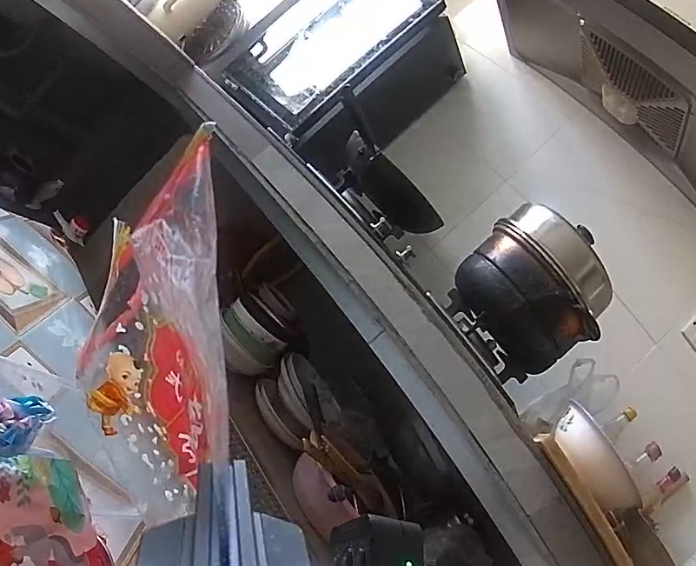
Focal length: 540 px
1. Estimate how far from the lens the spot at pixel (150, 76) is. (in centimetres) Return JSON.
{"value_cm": 113.6}
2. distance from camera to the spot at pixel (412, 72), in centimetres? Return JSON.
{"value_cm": 143.9}
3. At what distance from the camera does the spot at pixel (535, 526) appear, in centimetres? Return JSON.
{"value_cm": 66.5}
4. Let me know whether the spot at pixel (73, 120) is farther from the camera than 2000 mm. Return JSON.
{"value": false}
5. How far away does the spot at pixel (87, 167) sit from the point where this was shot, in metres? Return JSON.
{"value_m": 1.411}
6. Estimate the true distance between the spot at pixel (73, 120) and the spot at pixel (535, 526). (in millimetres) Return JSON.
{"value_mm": 1489}
